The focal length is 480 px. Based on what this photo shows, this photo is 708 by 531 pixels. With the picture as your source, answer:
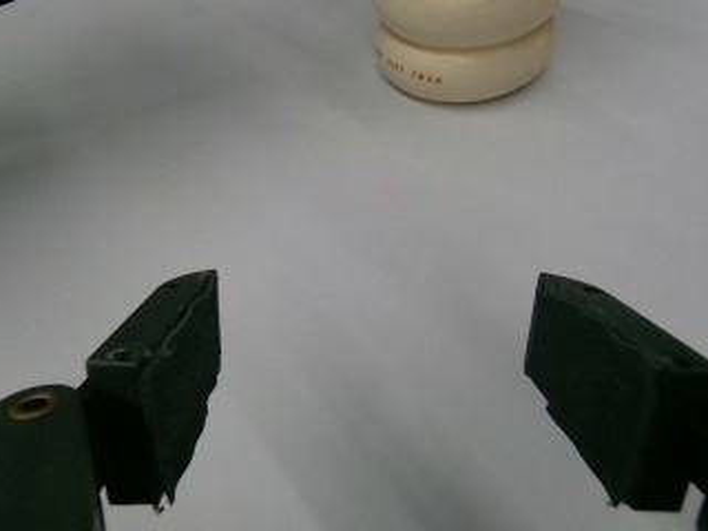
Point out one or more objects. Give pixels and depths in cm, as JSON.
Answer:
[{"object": "cup", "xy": [465, 56], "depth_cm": 24.8}]

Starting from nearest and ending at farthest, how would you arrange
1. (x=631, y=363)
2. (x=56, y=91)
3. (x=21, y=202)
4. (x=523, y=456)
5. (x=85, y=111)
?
(x=631, y=363) → (x=523, y=456) → (x=21, y=202) → (x=85, y=111) → (x=56, y=91)

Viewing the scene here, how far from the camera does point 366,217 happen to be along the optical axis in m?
0.230

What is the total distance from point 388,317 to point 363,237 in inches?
1.73

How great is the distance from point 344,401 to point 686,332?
12.6 centimetres

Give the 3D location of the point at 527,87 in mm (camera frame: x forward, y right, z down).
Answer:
(278, 98, -101)

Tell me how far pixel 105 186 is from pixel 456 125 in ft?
0.657

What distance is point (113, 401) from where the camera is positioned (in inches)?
2.57

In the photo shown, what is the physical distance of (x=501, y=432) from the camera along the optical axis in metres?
0.164

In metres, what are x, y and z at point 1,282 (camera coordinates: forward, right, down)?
(0.230, -0.177, 0.008)

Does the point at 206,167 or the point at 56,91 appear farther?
the point at 56,91

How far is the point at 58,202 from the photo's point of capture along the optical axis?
263 millimetres

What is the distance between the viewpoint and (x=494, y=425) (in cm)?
16.5

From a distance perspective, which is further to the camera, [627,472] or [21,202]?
[21,202]

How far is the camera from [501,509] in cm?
15.0

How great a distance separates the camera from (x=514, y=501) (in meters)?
0.151

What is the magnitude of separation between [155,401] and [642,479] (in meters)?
0.074

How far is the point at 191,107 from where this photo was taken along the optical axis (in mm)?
305
